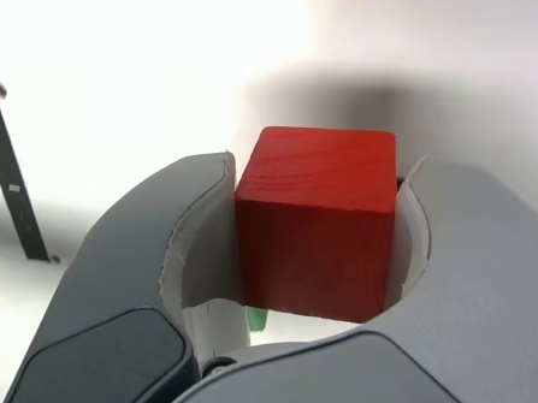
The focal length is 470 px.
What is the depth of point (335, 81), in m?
0.236
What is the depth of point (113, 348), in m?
0.070
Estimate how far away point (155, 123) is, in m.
0.270
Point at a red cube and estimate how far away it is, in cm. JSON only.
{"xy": [317, 188], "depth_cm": 11.6}
